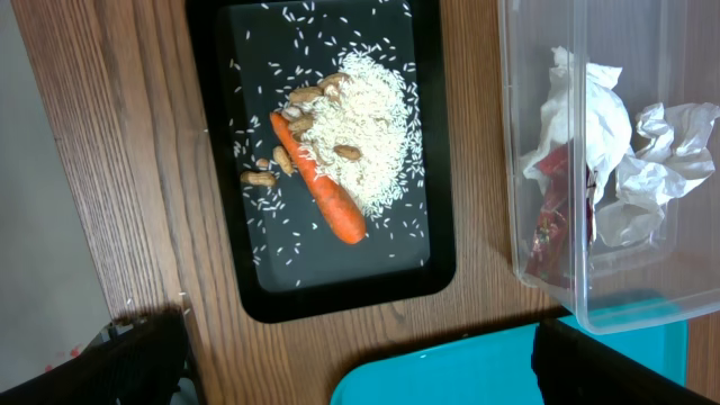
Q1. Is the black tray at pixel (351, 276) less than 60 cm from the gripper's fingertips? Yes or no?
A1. Yes.

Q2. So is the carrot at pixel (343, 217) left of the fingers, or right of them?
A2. left

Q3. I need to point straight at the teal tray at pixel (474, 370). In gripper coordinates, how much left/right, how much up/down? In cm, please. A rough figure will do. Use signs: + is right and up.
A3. 12, -26

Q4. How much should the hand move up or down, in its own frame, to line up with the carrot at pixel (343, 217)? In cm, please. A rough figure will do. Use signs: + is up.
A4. -8

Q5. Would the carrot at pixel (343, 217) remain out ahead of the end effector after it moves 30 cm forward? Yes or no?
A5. No.

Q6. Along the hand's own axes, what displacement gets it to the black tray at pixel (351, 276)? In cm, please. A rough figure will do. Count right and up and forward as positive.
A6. -1, -14, 21

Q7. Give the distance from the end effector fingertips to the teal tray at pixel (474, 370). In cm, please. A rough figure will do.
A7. 35

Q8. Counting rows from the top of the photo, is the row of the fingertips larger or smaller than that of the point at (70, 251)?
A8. Larger.

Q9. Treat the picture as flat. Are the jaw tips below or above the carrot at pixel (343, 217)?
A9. Below.

